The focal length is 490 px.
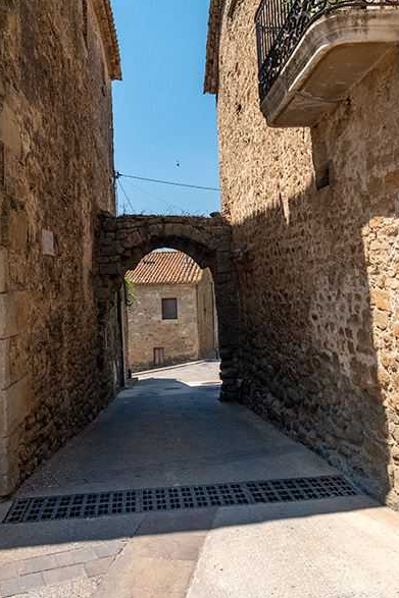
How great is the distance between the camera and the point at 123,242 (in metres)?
9.87

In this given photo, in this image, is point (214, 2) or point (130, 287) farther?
point (130, 287)

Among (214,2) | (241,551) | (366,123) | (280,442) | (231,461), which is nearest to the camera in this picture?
(241,551)

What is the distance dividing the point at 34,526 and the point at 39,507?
0.33 m

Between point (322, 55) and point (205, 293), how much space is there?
2456cm

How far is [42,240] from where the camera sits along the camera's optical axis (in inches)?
203

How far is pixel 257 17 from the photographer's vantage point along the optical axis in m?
5.48

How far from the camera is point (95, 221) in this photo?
948cm

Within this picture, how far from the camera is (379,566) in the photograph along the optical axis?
9.79ft

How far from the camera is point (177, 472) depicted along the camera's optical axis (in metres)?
4.74

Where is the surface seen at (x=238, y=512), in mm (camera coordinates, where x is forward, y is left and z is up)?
(3730, -279, -1549)

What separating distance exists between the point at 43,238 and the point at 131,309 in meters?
21.5

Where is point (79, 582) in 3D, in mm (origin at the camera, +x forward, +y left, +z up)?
(2849, 671, -1566)

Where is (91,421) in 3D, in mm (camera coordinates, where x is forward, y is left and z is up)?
(7827, 1697, -1900)

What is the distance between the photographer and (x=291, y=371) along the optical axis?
6371mm

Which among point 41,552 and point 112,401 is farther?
point 112,401

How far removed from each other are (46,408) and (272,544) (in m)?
2.82

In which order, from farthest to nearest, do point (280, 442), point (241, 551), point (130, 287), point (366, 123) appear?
point (130, 287), point (280, 442), point (366, 123), point (241, 551)

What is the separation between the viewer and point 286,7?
4688 mm

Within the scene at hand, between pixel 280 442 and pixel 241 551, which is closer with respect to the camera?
pixel 241 551

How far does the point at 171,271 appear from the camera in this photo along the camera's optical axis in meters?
27.2

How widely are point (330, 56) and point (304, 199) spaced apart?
6.88 feet

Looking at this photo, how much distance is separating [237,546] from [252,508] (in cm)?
59
